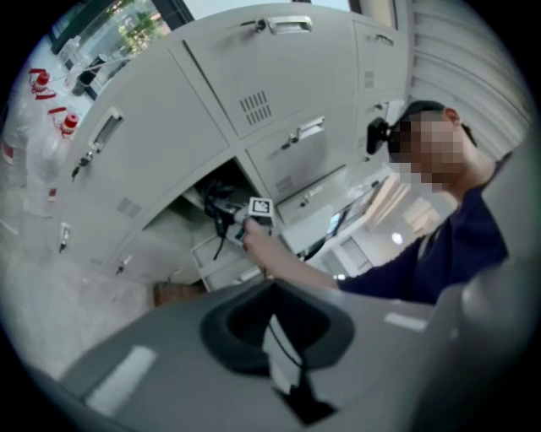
(1) Does pixel (379,206) appear closer to the camera than pixel (190,107) in this picture? Answer yes or no.
Solution: No
(2) the depth at the umbrella @ (218,202)? In mm, please.
Solution: 371 mm
(3) Estimate the distance between the camera and pixel (213,244). In mm, please.
Solution: 522 mm
(4) What's the camera depth reading for pixel (225,243)? In mm, please.
Solution: 514 mm
(5) How much distance lies between the umbrella @ (218,202) and pixel (359,220), point to point? In mm, please.
Solution: 5913 mm
(6) Tell me the distance from the viewpoint to pixel (359,220). In mm, please.
Solution: 4805 mm
